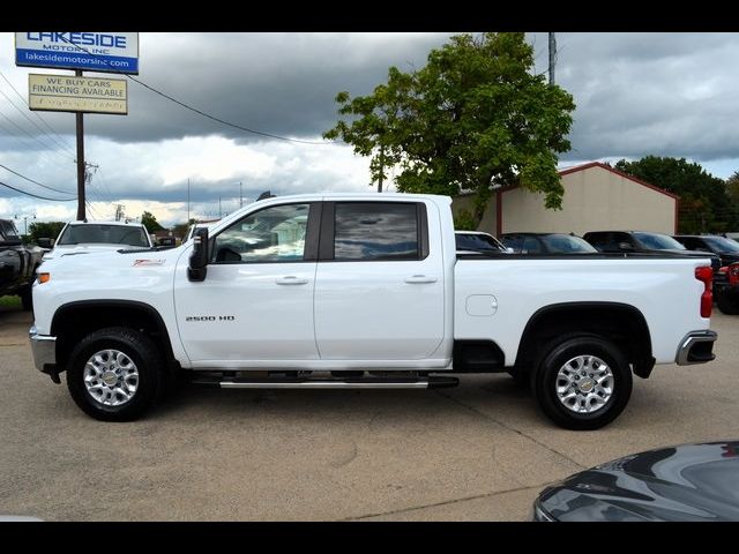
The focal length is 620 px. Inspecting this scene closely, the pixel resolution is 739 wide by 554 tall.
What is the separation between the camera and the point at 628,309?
5.19 meters

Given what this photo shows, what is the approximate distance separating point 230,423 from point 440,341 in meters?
1.99

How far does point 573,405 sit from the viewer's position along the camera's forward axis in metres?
5.27

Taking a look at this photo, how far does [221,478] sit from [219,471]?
0.46 ft

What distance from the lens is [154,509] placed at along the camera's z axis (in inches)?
149

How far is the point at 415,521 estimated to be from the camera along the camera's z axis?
3.64 m

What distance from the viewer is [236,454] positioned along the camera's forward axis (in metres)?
4.72

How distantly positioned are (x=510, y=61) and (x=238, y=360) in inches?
746

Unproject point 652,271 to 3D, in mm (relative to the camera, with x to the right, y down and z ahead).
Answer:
(2370, -43, 5219)

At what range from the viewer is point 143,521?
3.62 m

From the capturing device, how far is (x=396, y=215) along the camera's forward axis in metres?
5.51

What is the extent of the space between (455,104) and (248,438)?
18.3 meters

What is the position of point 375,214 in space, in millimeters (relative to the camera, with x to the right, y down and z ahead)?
(56, -555, 5504)

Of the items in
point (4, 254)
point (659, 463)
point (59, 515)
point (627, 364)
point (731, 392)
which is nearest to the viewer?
point (659, 463)

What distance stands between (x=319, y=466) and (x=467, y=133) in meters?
17.7

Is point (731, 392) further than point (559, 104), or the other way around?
point (559, 104)

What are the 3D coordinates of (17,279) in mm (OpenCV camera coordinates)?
(-6644, 55, 11797)

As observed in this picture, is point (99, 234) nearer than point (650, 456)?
No

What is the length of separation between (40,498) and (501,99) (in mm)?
19088

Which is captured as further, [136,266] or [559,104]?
[559,104]

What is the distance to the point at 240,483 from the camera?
4.17 m

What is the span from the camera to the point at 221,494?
13.1 feet

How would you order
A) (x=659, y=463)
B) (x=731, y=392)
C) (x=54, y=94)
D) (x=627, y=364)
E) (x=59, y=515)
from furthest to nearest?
(x=54, y=94), (x=731, y=392), (x=627, y=364), (x=59, y=515), (x=659, y=463)
